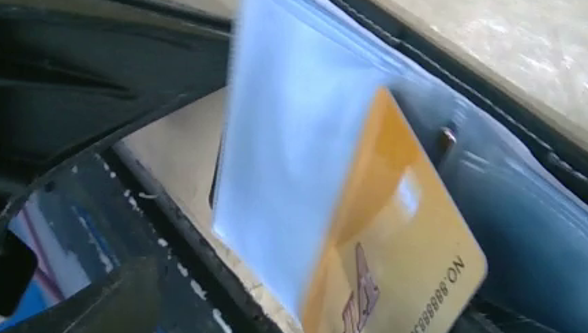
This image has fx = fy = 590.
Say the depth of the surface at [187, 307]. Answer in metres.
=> 0.280
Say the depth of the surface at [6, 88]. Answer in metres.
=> 0.168
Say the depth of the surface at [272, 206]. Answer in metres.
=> 0.185
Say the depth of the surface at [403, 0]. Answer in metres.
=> 0.136
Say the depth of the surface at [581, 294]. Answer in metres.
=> 0.111
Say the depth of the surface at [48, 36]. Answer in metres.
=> 0.167
